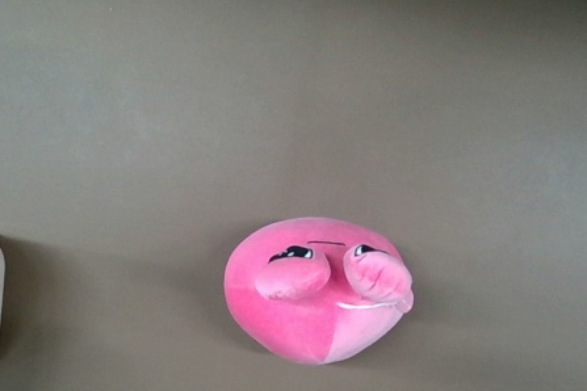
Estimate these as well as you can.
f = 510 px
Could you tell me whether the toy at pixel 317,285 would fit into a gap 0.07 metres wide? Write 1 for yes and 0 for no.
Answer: 0
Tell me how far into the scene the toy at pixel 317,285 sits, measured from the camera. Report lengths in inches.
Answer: It's about 15.6 inches away.
